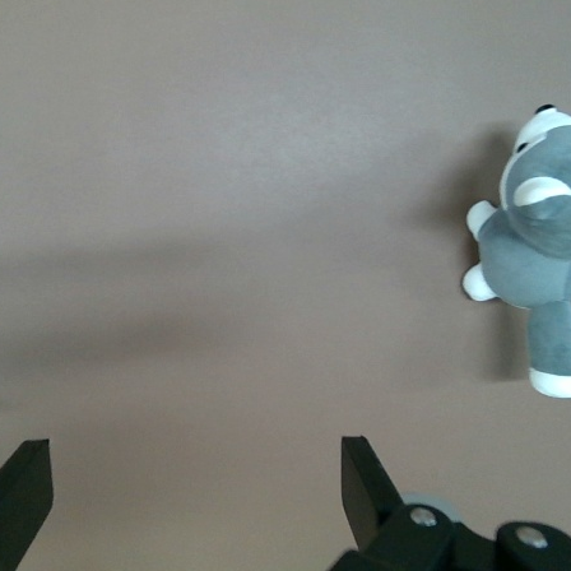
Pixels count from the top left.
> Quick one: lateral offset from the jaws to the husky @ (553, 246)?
It comes to 11.7 inches right.
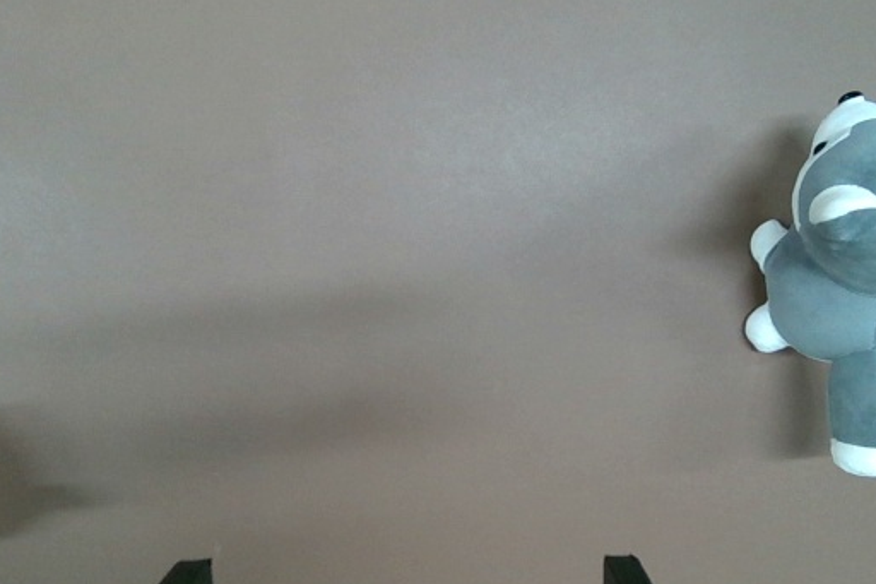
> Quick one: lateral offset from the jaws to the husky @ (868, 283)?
It comes to 11.6 inches right.
